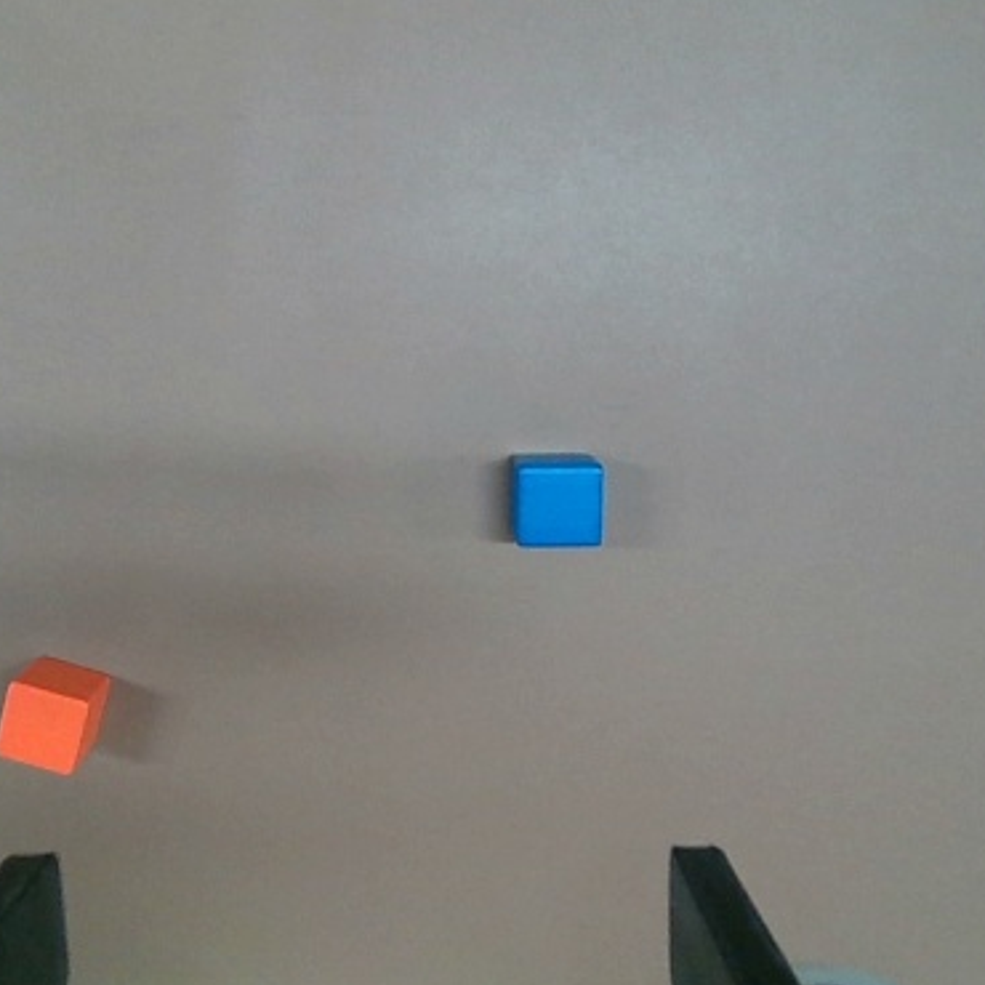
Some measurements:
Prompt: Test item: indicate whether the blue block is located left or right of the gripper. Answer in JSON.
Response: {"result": "right"}

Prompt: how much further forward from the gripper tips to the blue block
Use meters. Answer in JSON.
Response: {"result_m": 0.438}

